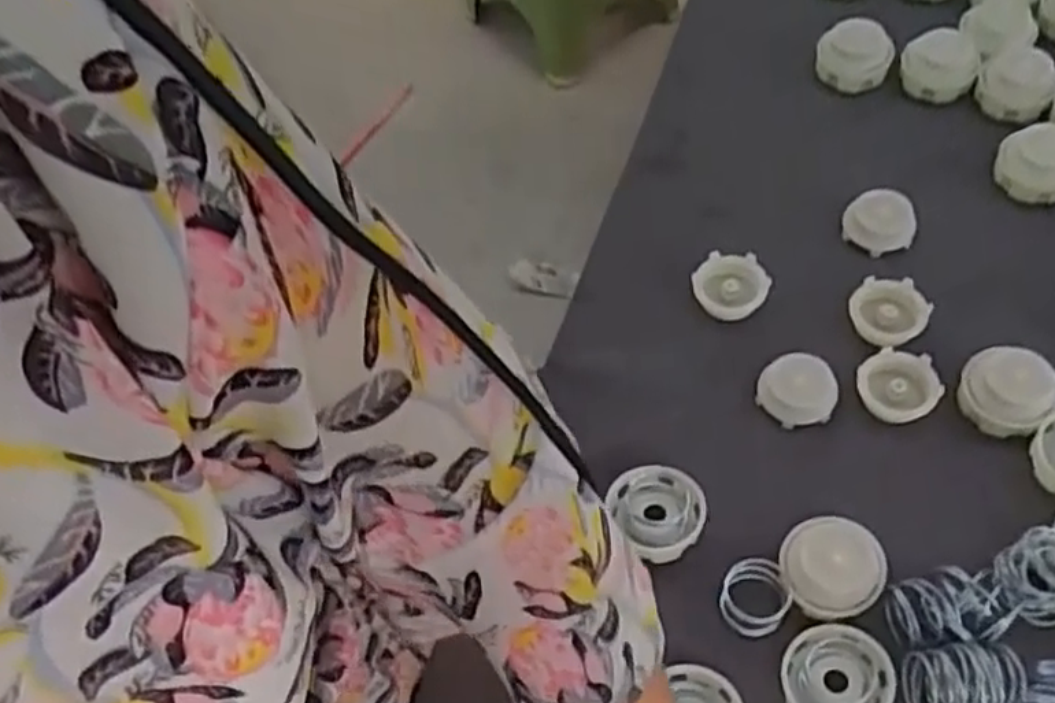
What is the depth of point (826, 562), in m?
0.593
